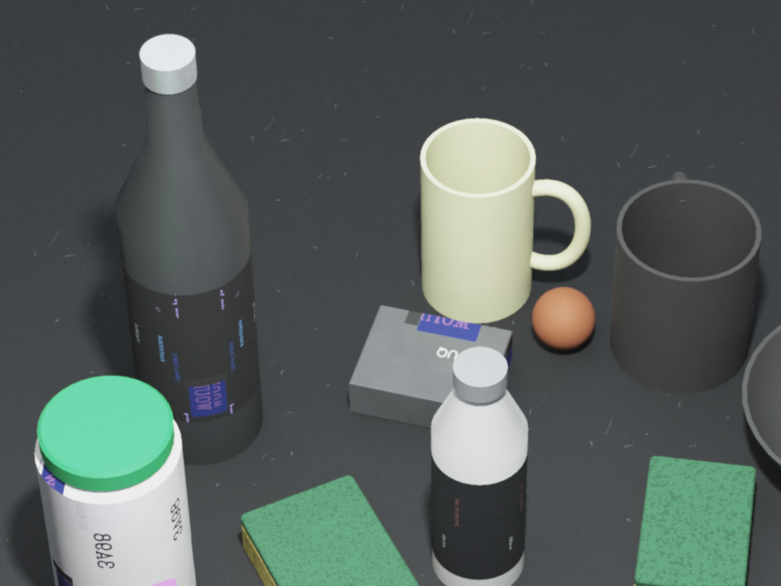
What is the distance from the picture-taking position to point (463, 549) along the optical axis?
1.648 meters

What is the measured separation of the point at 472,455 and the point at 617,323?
22.6 centimetres

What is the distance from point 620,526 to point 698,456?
74 millimetres

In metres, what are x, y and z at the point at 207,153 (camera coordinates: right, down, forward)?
(-0.103, -0.078, 1.605)

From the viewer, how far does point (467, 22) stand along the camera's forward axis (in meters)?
2.033

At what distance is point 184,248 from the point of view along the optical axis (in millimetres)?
1615

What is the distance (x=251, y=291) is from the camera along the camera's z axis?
5.517 ft

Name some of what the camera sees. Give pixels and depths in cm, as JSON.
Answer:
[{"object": "bottle", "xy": [479, 476], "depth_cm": 159.9}, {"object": "jar", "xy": [114, 486], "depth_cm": 155.3}]

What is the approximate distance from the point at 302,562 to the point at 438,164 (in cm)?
29.2

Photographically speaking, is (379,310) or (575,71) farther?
(575,71)

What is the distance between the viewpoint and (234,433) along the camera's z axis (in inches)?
68.49

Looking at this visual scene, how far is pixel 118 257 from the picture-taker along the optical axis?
1875 millimetres

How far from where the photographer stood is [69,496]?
156.1cm

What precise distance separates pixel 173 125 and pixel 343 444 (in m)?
0.275

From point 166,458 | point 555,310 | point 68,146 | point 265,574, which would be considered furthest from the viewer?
point 68,146

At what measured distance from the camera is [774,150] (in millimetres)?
1936

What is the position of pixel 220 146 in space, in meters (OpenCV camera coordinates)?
(-0.116, -0.100, 1.947)

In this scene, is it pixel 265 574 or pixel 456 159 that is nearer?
pixel 265 574
